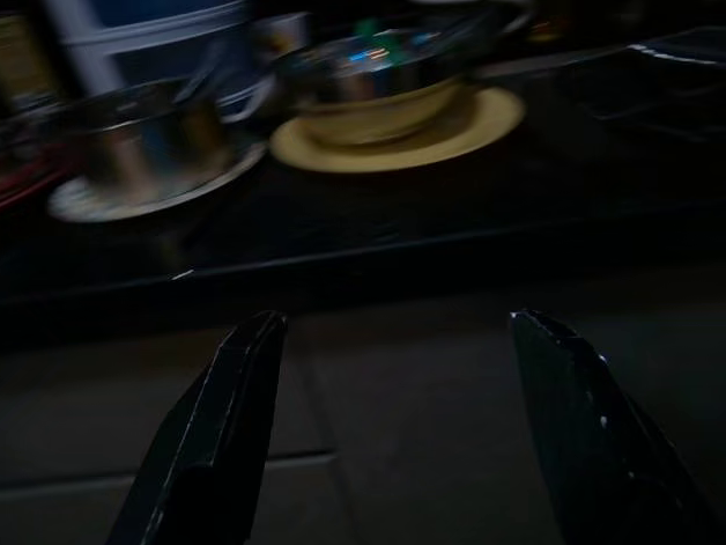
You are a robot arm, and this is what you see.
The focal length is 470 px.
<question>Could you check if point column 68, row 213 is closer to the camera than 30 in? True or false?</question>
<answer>True</answer>
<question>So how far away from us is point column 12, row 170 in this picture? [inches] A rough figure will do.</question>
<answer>Approx. 17 in</answer>
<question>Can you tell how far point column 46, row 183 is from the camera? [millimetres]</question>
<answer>Approx. 451 mm</answer>
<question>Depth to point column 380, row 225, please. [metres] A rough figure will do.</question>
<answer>Approx. 0.32 m</answer>
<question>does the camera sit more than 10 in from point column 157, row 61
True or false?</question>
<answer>True</answer>
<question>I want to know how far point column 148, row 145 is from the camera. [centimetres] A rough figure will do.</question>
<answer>Approx. 38 cm</answer>
